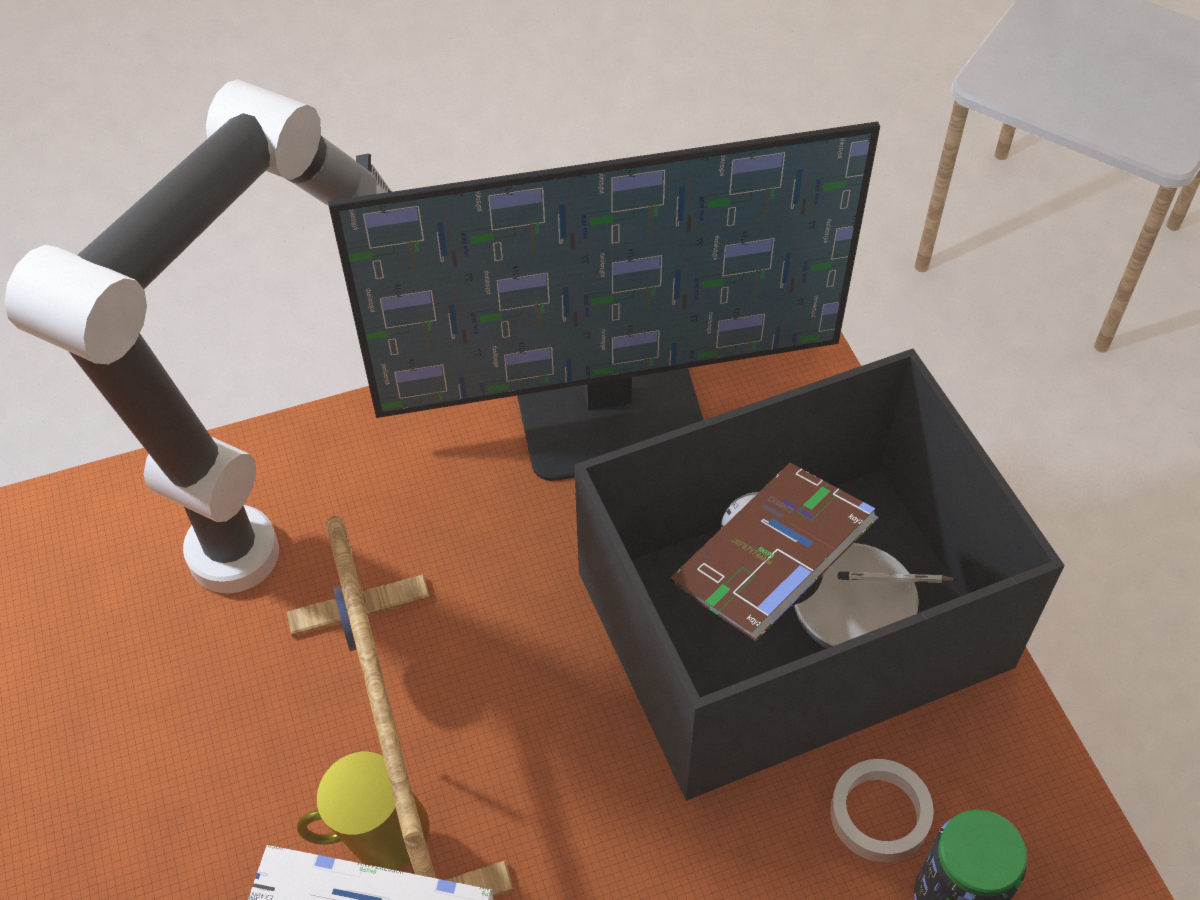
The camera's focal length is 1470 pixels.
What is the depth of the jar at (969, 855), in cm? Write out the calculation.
Real size ≈ 8.9 cm
Endpoints: (928, 855), (1026, 855)
Size in pixels = 1026 - 928 = 98 px
Distance from the camera = focal length · real size / size in pixels = 1470 · 8.9 / 98 = 133.5 cm
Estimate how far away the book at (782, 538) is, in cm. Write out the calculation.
Real size ≈ 18.2 cm
Endpoints: (712, 610), (834, 487)
Size in pixels = √((834 - 712)² + (610 - 487)²) = 173 px
Distance from the camera = focal length · real size / size in pixels = 1470 · 18.2 / 173 = 154.6 cm
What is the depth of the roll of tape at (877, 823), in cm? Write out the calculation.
Real size ≈ 10.6 cm
Endpoints: (866, 857), (897, 763)
Size in pixels = √((897 - 866)² + (857 - 763)²) = 99 px
Distance from the camera = focal length · real size / size in pixels = 1470 · 10.6 / 99 = 157.4 cm
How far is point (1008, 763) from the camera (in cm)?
155.7
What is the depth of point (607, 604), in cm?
159.5
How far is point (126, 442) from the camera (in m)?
2.70
